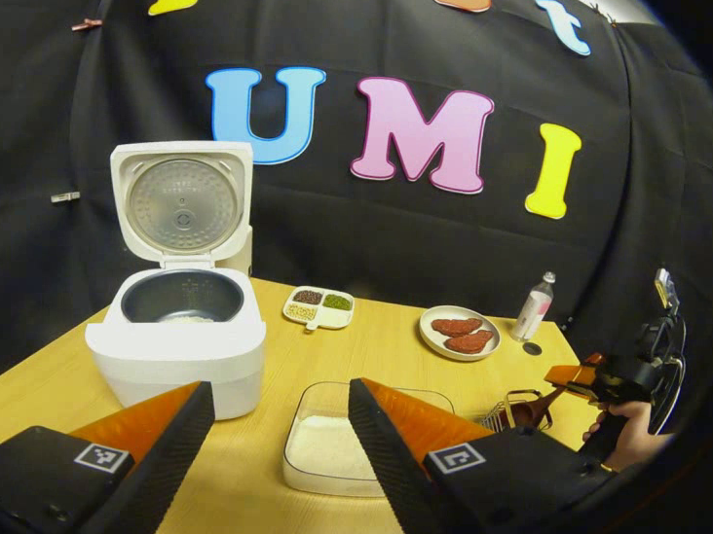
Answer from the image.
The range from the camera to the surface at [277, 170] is 29.9 inches.
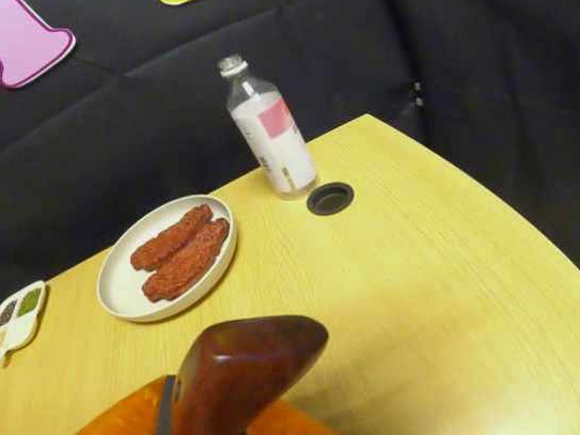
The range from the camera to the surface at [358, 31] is 23.5 inches.
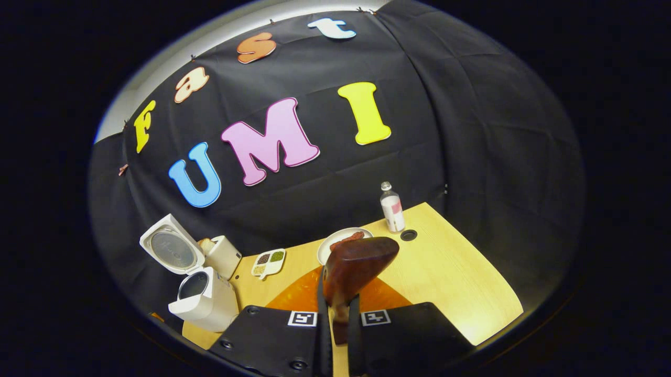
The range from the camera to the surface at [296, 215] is 28.6 inches.
